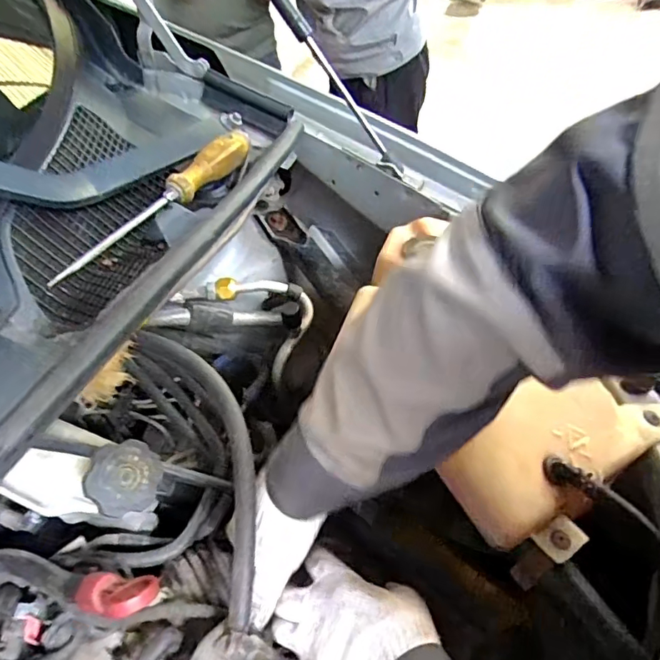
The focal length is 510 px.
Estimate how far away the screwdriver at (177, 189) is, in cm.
49.1
